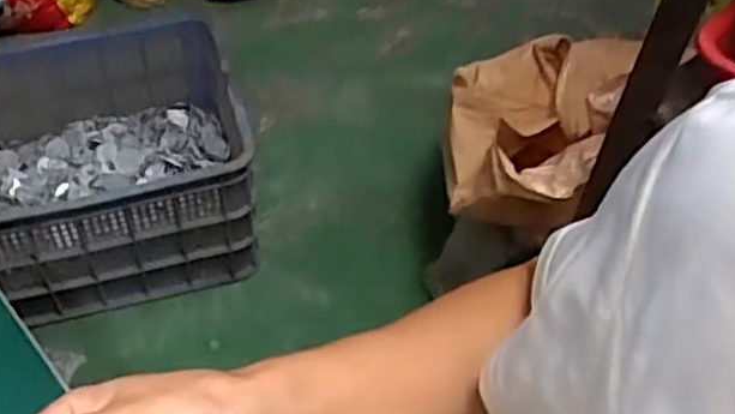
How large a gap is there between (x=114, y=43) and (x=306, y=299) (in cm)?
52.5

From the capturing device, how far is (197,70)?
143.5 centimetres

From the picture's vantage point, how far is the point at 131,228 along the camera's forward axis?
1211 mm

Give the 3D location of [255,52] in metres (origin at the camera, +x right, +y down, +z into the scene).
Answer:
(-0.213, -0.295, 1.595)

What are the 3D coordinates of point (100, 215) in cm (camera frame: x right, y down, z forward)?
(-37.7, 1.2, 117.3)

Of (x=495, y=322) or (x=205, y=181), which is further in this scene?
(x=205, y=181)

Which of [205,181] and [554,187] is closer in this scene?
[554,187]

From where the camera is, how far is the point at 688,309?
0.25 m

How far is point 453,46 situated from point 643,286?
1551 millimetres

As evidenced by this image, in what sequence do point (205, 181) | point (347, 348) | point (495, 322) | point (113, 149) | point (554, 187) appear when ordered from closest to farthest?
point (347, 348)
point (495, 322)
point (554, 187)
point (205, 181)
point (113, 149)

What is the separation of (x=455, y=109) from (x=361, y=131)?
1.523ft

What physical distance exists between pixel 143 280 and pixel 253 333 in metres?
0.20

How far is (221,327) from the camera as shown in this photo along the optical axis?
4.499 ft

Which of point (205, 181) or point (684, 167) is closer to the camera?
point (684, 167)

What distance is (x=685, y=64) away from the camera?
2.577 ft

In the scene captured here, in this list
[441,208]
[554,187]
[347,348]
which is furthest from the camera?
[441,208]

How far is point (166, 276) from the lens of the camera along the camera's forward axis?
1324mm

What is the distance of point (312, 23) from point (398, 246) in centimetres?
53.7

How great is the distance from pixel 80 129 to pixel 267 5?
559 millimetres

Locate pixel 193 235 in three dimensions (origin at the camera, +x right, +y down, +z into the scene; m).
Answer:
(-0.263, 0.044, 1.268)

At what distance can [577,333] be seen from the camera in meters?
0.30

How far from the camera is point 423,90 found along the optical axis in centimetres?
166.6

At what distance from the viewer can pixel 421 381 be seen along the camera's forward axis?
0.41 meters
